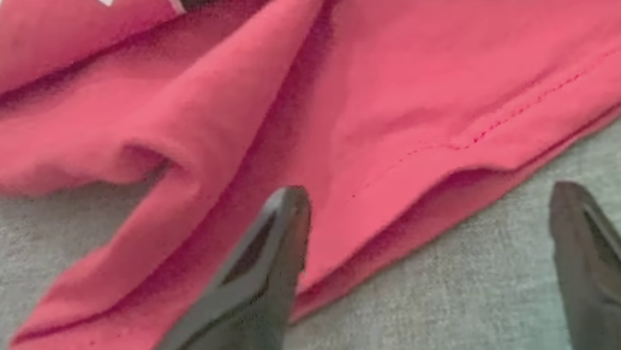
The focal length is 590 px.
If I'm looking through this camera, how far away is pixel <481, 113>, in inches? ~5.4 in
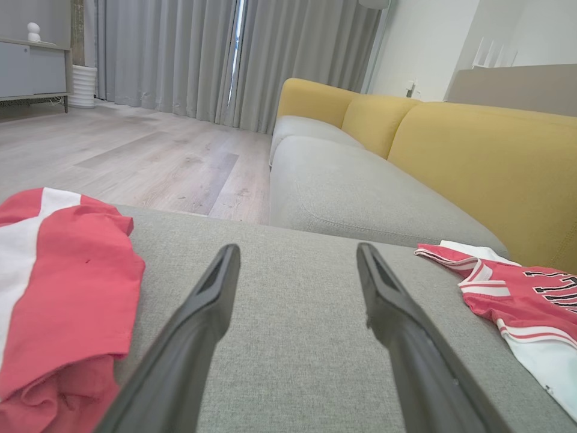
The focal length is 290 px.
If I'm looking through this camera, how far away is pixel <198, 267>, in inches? ~11.5 in
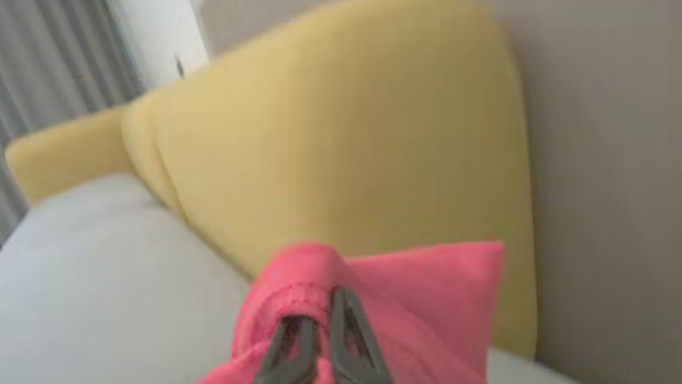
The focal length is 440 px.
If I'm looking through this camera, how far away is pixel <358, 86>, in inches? ~17.7 in
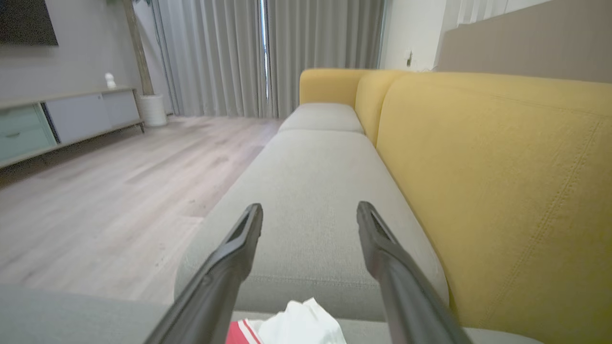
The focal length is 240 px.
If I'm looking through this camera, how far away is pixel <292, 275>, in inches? ~17.4 in
